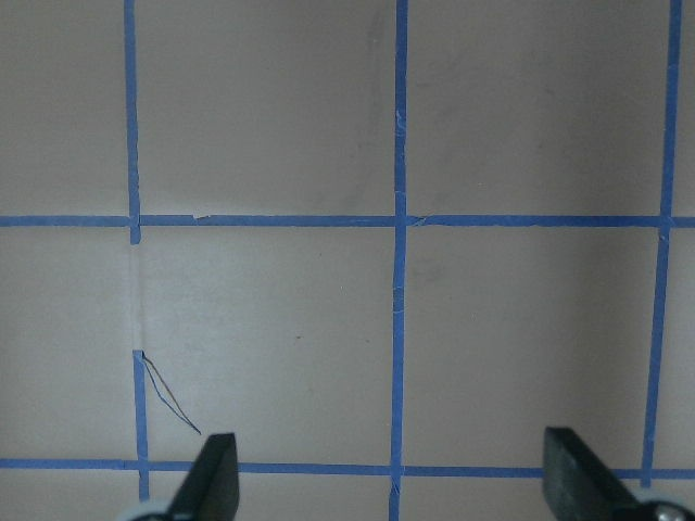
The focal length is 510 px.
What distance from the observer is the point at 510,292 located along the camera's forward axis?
18.33 inches

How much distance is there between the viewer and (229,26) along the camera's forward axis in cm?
44.7

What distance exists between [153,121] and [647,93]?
44.1cm

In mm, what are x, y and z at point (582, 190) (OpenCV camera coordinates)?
(209, -63, 454)

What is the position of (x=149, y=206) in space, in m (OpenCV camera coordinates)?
(-0.185, -0.050, 0.467)

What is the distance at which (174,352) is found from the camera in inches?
18.92

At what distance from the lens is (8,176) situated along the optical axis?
1.534ft

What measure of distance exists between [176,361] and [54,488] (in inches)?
7.24

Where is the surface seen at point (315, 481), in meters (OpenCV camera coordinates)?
(-0.033, 0.214, 0.490)

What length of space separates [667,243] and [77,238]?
0.543 metres

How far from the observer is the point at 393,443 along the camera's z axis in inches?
19.05

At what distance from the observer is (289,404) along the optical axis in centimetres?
48.3

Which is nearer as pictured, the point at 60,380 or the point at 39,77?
the point at 39,77

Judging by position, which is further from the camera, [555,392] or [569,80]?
[555,392]

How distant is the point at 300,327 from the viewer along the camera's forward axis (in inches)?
18.69

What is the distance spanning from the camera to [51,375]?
487 millimetres

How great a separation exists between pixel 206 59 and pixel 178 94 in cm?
4.1

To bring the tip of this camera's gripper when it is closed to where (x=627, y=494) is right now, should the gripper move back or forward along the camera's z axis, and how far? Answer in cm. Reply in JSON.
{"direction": "back", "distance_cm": 4.9}

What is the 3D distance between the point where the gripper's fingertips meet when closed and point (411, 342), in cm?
31.7

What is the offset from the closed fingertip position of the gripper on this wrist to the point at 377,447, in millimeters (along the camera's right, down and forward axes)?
(15, 122, 325)

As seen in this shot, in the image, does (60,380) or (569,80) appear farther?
(60,380)

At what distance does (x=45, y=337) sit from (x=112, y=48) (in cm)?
27.8

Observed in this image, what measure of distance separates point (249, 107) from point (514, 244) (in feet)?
0.886

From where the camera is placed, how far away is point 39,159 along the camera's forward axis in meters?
0.465

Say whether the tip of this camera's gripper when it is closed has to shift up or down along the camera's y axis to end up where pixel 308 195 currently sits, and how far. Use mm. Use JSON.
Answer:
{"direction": "up", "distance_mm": 117}
